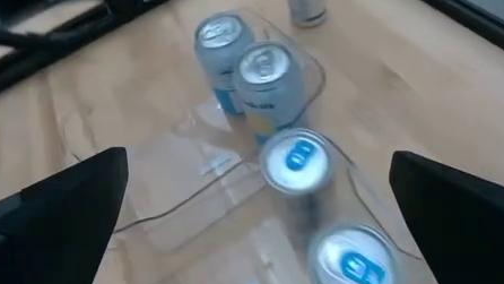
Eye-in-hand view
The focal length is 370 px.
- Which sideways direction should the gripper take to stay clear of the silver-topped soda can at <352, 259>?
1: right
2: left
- 2
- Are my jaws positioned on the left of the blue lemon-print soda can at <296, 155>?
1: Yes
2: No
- 1
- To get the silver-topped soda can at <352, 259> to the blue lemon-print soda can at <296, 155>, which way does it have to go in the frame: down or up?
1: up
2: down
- 1
